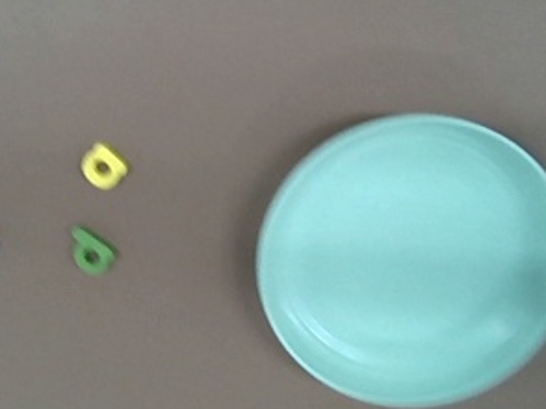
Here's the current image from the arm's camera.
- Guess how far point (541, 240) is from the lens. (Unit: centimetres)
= 47.7
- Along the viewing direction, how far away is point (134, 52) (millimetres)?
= 452
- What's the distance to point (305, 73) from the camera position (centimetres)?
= 45.8
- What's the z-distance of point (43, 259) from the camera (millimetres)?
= 493
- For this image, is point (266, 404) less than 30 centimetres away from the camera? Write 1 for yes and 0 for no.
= 0
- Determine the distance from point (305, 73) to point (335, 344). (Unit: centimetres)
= 18.7
